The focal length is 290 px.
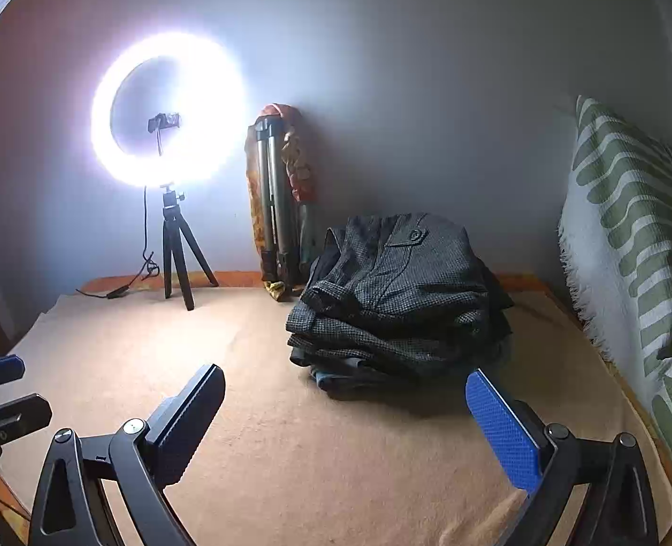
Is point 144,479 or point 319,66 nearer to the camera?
point 144,479

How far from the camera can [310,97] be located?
17.32 inches

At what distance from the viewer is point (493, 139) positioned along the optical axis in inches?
17.49

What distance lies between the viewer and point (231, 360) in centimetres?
35.8

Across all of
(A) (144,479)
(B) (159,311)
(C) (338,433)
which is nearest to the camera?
(A) (144,479)

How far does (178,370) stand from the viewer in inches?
13.23

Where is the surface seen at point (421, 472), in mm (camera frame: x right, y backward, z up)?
(77, -215, -181)

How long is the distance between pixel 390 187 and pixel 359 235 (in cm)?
14.9

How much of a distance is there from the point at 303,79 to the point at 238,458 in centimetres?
54.6

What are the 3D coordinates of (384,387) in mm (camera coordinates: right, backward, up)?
(55, -314, -130)

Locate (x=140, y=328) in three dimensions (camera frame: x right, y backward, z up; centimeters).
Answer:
(-33.4, -41.6, -9.3)

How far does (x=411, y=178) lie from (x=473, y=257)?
237 mm

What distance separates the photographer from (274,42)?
390 mm

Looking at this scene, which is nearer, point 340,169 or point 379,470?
point 379,470

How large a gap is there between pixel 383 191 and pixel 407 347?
1.034ft

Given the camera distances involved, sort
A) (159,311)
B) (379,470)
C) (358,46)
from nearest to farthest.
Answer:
1. (379,470)
2. (358,46)
3. (159,311)

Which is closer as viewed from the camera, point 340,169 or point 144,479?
point 144,479

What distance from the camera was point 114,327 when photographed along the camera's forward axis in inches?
16.48

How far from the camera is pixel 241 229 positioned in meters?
0.55

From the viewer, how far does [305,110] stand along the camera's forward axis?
451mm

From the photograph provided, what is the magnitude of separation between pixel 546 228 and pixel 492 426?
593 mm

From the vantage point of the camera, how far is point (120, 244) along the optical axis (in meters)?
0.59

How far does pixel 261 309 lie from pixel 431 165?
0.38 m
